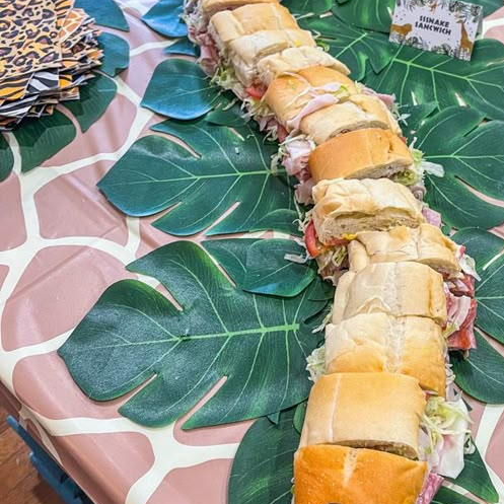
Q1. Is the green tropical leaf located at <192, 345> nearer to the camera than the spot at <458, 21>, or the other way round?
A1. the green tropical leaf located at <192, 345>

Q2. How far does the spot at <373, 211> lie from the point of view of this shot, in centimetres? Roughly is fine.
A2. 97 centimetres

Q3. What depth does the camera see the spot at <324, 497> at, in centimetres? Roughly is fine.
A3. 82 centimetres

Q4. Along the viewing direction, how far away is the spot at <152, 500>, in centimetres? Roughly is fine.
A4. 86 centimetres

